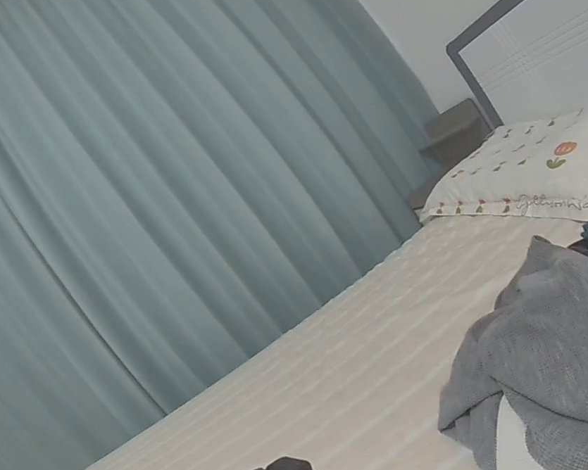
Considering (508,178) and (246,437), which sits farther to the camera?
(508,178)

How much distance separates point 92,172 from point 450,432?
1436 mm

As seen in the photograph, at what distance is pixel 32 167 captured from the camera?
1.273m

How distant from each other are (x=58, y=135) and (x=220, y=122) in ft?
2.186

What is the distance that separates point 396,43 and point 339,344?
1310mm

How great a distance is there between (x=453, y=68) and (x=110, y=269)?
1.520m

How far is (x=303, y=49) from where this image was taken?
1.460m

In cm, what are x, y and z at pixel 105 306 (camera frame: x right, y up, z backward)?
(-74.6, -27.0, -131.0)

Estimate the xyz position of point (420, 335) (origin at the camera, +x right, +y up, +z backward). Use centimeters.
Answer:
(22.1, -17.0, -59.9)

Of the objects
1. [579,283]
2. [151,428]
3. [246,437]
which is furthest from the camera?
[151,428]

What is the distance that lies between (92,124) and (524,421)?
156.8cm

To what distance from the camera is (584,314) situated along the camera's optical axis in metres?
0.255

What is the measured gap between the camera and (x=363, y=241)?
4.785 feet

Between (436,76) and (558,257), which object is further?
(436,76)

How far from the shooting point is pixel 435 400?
43.0 cm

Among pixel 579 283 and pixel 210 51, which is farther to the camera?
pixel 210 51

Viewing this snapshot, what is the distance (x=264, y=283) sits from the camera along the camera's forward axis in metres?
1.398

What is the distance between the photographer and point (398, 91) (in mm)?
1530

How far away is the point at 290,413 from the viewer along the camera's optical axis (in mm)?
633

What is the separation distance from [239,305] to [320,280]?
1.090 feet

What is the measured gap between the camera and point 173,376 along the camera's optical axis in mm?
1342

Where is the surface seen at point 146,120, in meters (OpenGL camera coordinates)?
(-0.565, 0.457, -1.342)

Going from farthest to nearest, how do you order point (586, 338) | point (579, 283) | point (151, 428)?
point (151, 428) > point (579, 283) > point (586, 338)
